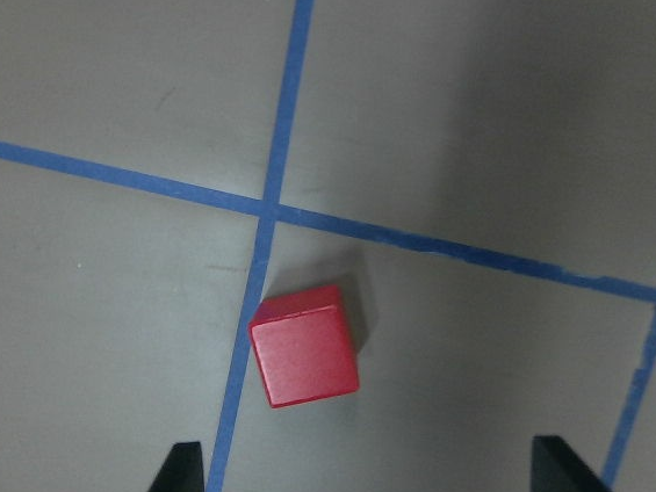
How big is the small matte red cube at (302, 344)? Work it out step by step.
True span ≈ 6.1 cm
Edges: (291, 294), (315, 400)
Apparent span = √((315 - 291)² + (400 - 294)²) = 109 px
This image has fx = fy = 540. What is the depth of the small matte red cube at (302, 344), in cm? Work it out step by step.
Depth = focal length × true span / apparent span = 540 × 6.1 / 109 = 30.2 cm
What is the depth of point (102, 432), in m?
0.343
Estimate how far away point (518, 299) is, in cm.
31.9
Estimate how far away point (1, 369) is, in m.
0.338
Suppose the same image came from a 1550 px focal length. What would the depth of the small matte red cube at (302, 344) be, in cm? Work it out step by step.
Depth = focal length × true span / apparent span = 1550 × 6.1 / 109 = 86.7 cm
